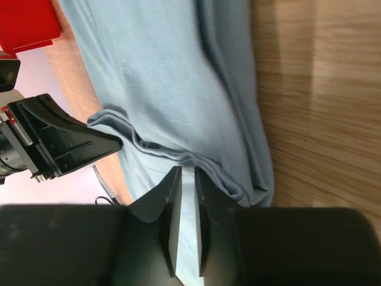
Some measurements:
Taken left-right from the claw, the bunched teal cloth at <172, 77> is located 0.8 centimeters left.
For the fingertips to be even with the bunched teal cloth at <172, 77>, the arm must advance 2.8 centimeters.
